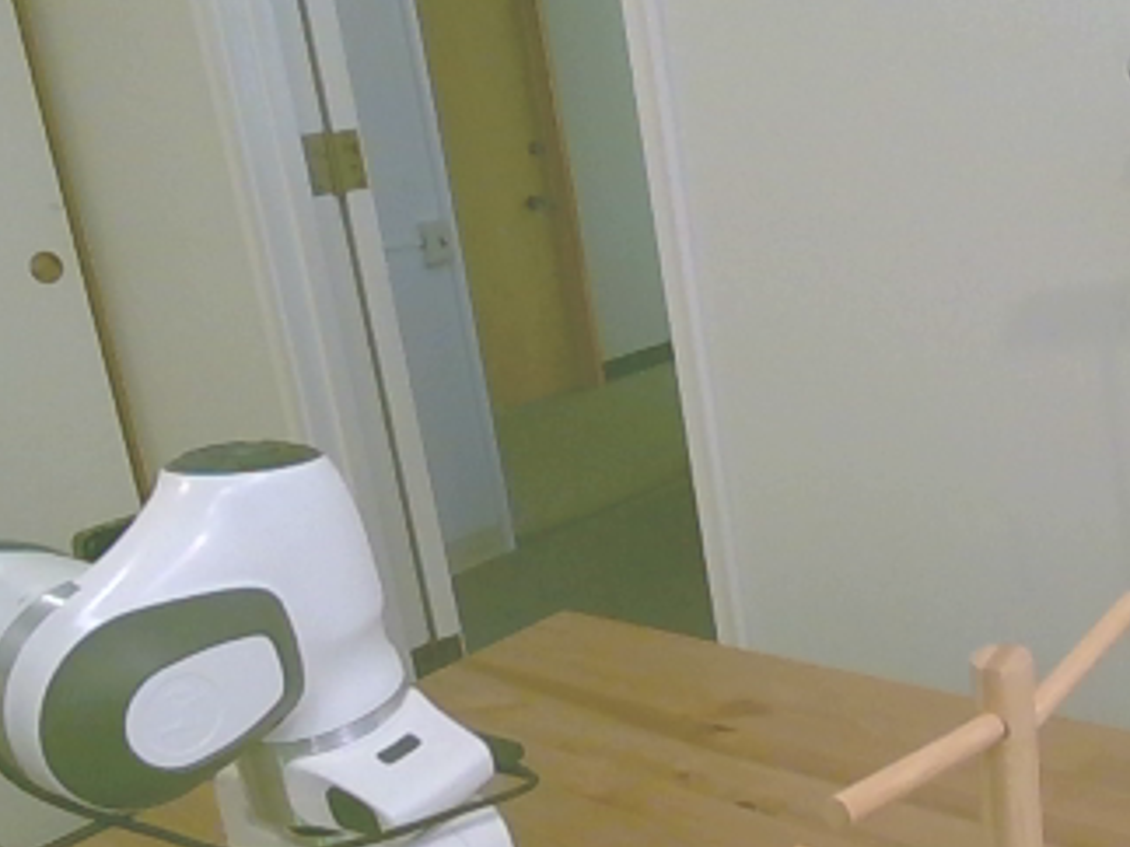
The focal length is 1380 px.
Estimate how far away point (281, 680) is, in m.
0.593
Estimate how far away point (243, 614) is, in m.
0.579
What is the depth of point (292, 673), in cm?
59.7
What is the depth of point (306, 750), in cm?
63.4
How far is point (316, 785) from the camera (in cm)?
63.2
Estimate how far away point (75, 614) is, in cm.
55.4
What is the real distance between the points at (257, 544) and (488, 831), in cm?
17.1
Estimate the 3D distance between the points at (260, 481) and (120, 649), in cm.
9.3
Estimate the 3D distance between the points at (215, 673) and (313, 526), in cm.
8.0
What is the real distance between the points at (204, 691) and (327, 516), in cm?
9.6
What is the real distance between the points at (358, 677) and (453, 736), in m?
0.053
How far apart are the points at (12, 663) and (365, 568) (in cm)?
15.0
